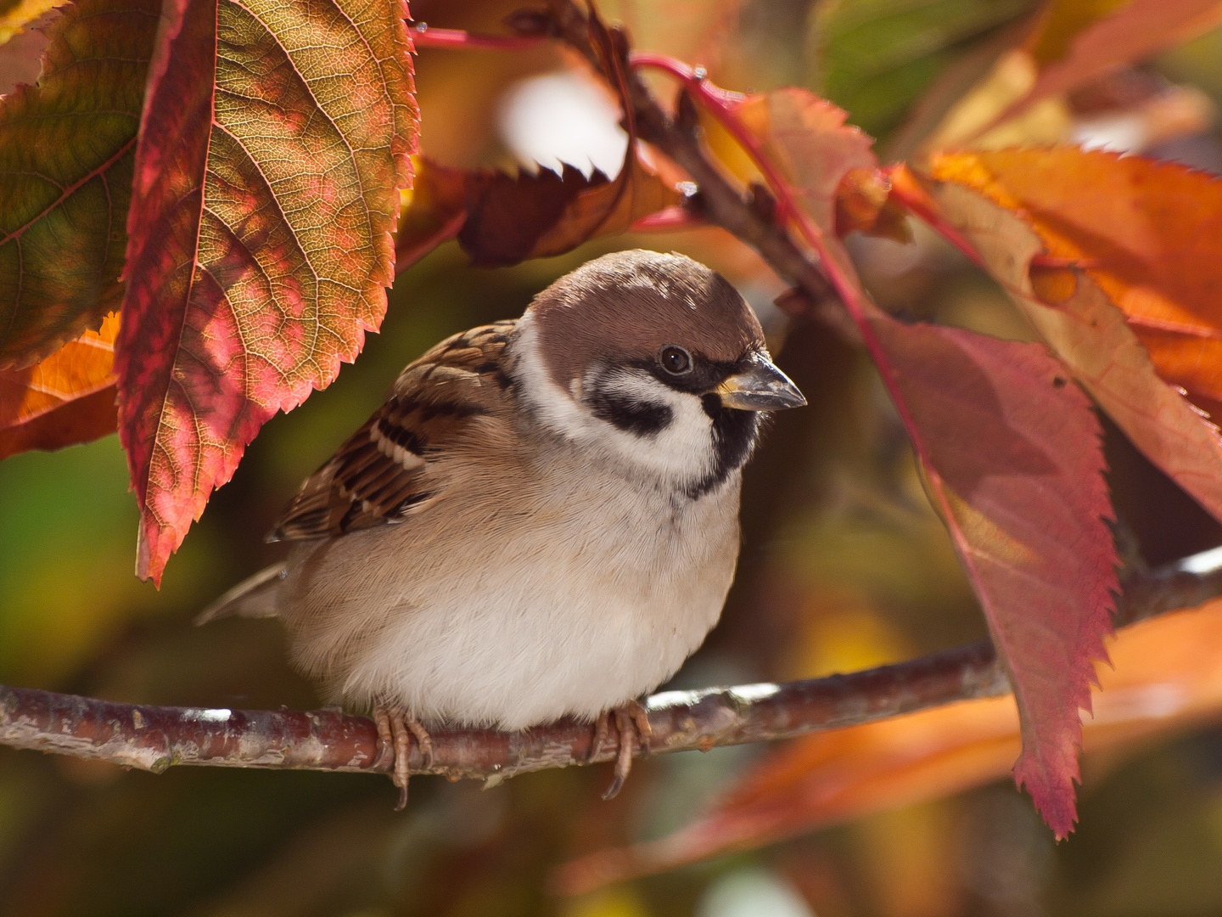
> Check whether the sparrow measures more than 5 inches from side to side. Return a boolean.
False
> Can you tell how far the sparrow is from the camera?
Approximately 8.7 inches
